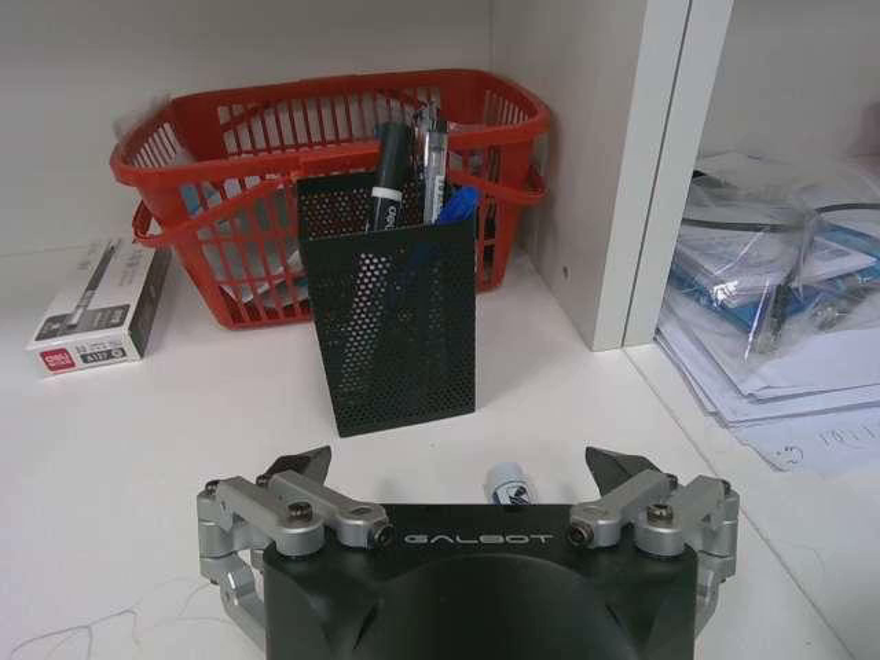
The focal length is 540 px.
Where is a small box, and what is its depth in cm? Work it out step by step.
Position in the image: (99, 307)
Edges: (58, 294), (151, 328)
Apparent size = √((151 − 58)² + (328 − 294)²) = 99 px
Real size ≈ 6.8 cm
Distance from the camera = focal length × real size ÷ apparent size = 540 × 6.8 ÷ 99 = 37.1 cm
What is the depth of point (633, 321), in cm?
31.0
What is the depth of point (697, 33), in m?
0.22
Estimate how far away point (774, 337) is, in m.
0.29
